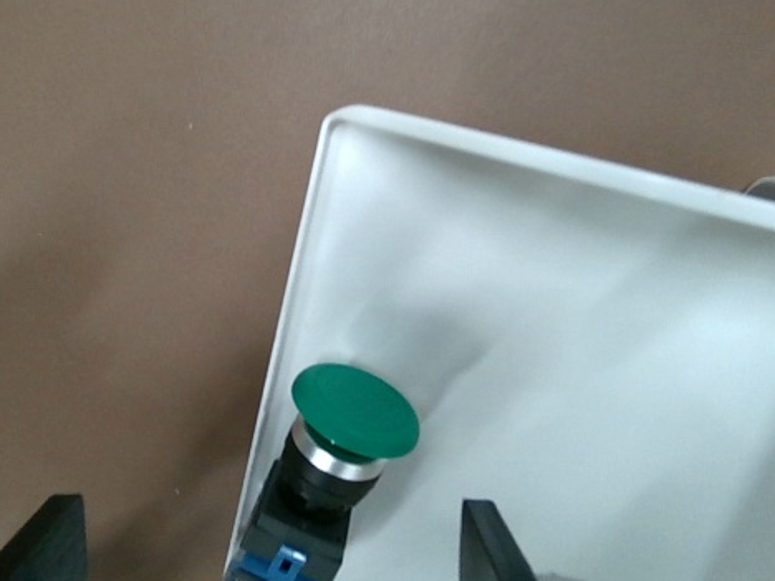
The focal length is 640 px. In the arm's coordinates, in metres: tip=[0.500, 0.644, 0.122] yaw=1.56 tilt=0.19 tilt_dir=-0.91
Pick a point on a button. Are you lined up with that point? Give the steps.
Button: pixel (325, 504)
Spot straight below the gripper: (295, 464)
Gap right in the image ≈ 0.009 m
Gap up in the image ≈ -0.013 m
Image right, in the arm's axes = (cos(yaw), sin(yaw)) = (cos(1.56), sin(1.56)) = (0.011, 1.000)
Image up, in the arm's axes = (-sin(yaw), cos(yaw)) = (-1.000, 0.011)
Move = gap right × image right + gap up × image up = 0.009 × (0.011, 1.000) + (-0.013) × (-1.000, 0.011) = (0.013, 0.009) m
New position = tip + move = (0.500, 0.644) + (0.013, 0.009) = (0.513, 0.653) m
Length of the move = √(0.013² + 0.009²) = 0.016 m
Lined up (within 0.02 m)? 0.016 < 0.02, so yes
